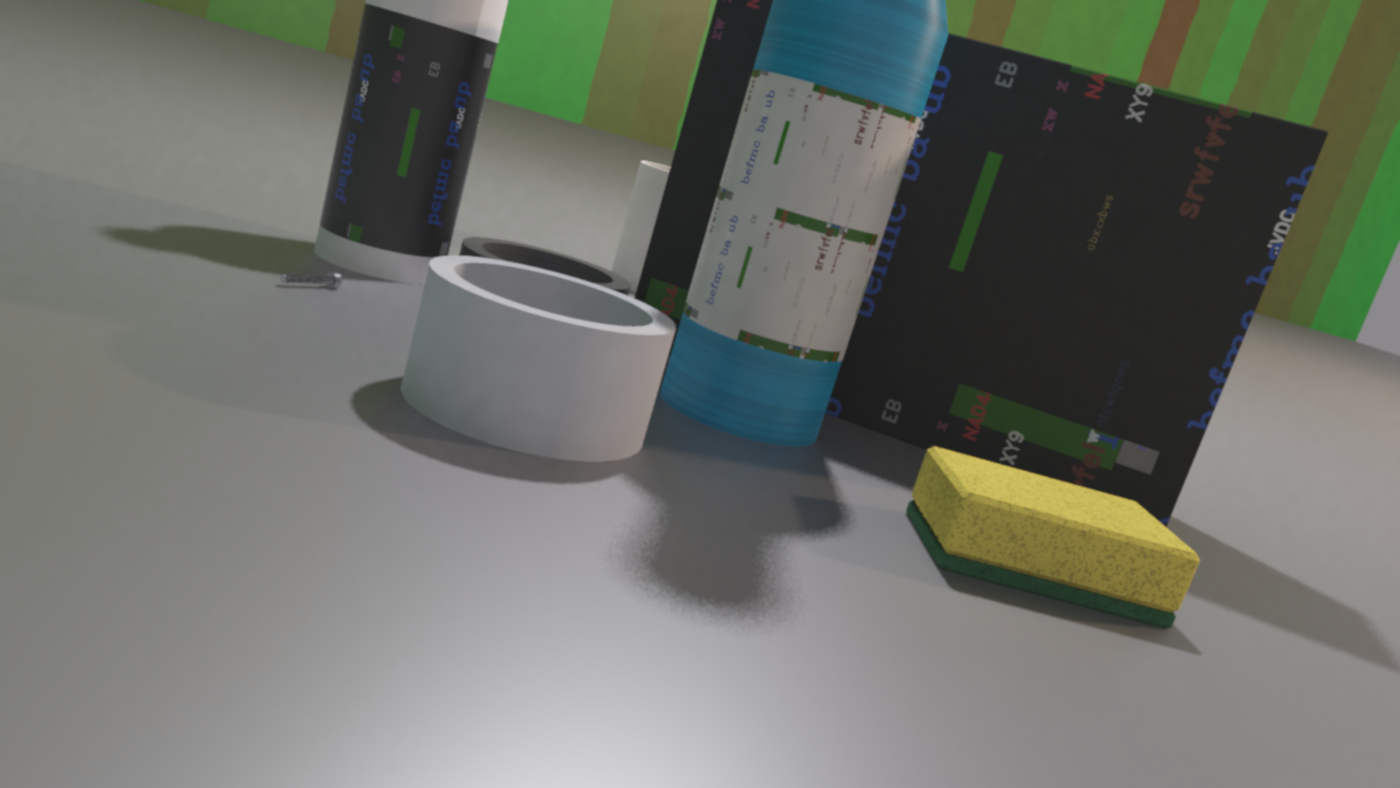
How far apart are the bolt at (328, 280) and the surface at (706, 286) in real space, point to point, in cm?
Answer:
18.2
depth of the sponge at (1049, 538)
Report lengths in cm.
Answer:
39.2
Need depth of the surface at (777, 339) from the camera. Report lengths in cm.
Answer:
47.8
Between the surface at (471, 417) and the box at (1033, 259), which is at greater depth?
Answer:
box at (1033, 259)
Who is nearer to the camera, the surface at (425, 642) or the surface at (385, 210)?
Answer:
surface at (425, 642)
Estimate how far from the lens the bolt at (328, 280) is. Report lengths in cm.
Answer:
53.1
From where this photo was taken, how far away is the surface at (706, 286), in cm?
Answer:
49.0
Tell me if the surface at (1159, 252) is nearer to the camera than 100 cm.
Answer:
yes
